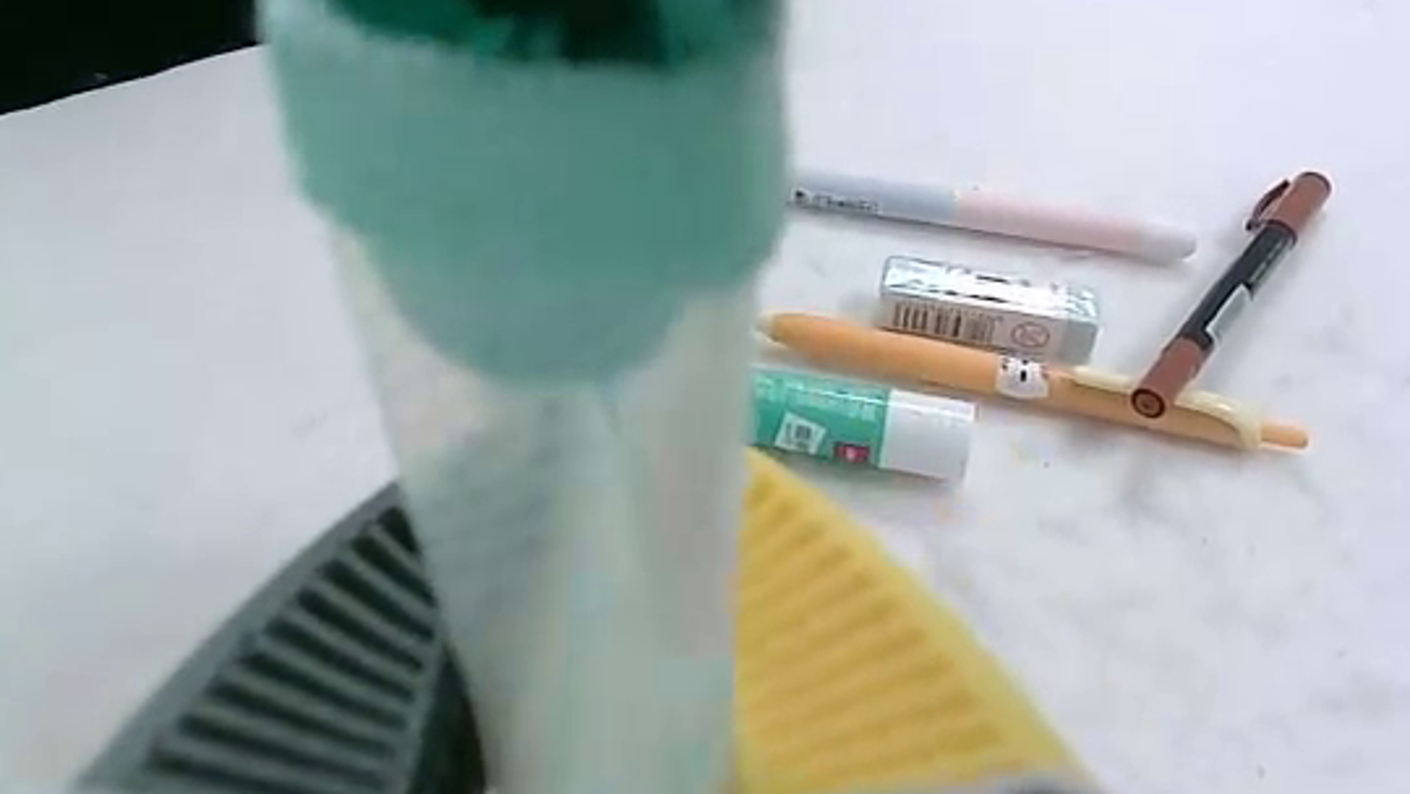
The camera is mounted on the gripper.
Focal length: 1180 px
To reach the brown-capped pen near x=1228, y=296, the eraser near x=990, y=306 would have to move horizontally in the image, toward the right.
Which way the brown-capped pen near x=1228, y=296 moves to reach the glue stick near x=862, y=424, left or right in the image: left.
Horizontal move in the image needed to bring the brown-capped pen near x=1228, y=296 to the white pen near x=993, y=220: left.
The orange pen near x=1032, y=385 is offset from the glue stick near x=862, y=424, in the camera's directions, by 0.05 meters to the right, 0.01 meters up and 0.02 meters forward.
